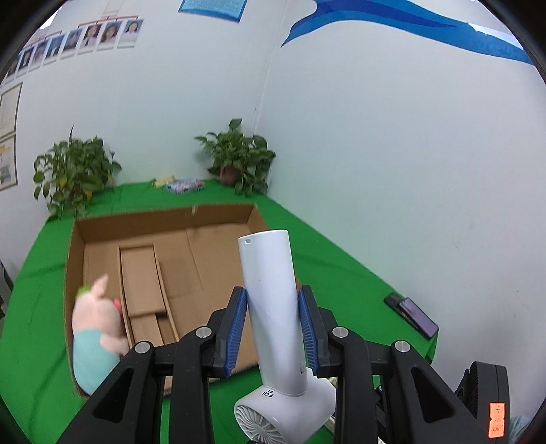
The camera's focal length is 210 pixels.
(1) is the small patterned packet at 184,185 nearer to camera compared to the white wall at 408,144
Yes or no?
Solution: No
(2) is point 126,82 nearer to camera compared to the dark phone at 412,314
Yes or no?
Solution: No
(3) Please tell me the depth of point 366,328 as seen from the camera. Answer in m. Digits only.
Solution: 0.496
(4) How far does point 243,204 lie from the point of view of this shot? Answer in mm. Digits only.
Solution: 581
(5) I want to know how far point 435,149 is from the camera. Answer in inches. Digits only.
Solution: 20.1
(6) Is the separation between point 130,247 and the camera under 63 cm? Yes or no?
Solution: Yes
